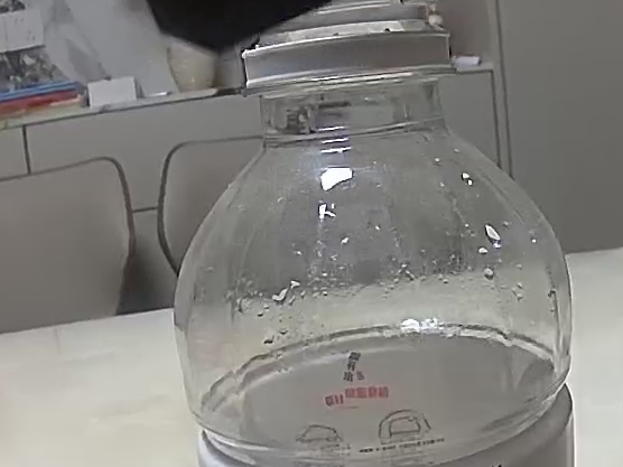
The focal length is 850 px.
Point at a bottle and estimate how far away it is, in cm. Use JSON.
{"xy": [375, 293], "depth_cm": 10.2}
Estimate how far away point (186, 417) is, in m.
0.458
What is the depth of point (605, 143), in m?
1.533
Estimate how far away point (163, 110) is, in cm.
132.6
